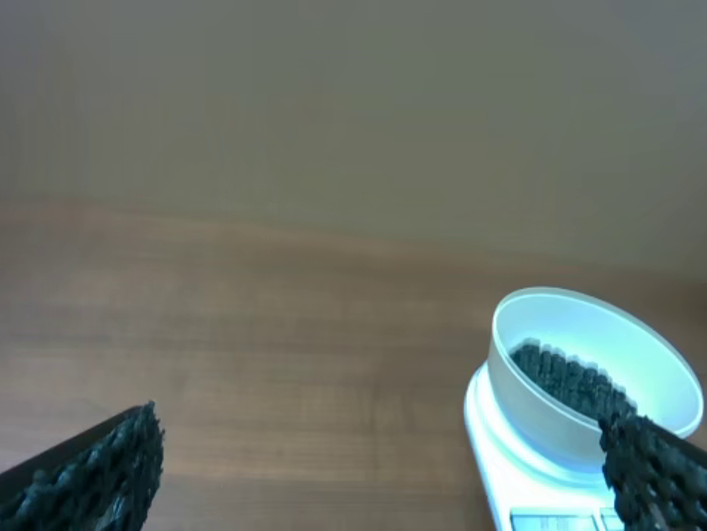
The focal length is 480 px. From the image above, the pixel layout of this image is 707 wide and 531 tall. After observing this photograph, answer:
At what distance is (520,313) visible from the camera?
1.395 ft

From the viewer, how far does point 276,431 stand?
0.38 metres

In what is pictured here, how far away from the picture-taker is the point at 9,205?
602 millimetres

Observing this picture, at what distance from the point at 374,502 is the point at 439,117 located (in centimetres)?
44.6

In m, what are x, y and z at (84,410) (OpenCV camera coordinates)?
(-0.202, 0.110, 0.377)

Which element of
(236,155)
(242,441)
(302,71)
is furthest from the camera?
(236,155)

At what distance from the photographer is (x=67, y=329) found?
0.44 meters

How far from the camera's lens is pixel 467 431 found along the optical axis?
0.40 m

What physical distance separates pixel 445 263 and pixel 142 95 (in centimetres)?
42.5

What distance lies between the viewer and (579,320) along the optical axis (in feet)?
1.42

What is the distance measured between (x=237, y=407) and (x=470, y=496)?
197mm

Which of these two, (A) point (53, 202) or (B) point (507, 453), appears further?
(A) point (53, 202)

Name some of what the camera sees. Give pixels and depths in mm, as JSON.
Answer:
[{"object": "scale", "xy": [489, 443], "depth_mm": 374}, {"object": "bowl", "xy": [541, 404], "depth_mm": 315}]

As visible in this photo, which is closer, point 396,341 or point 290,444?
point 290,444

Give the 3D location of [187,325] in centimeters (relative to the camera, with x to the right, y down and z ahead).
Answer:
(-15.7, 5.7, 47.1)

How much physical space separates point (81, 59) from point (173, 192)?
0.568ft

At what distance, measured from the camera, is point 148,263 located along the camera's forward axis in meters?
0.55

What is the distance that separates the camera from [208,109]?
58.5cm
